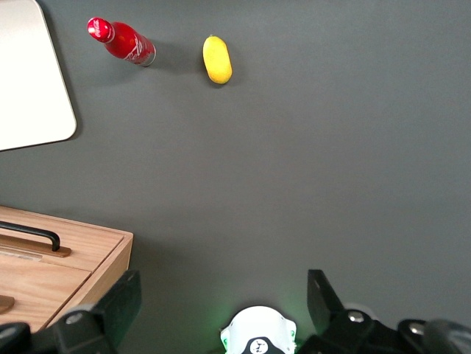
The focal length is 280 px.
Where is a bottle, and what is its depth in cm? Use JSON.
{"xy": [123, 42], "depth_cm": 42.3}
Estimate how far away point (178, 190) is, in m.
0.605
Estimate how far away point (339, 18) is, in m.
0.538
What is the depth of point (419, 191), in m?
0.628
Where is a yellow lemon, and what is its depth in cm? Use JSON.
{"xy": [216, 59], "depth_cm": 50.8}
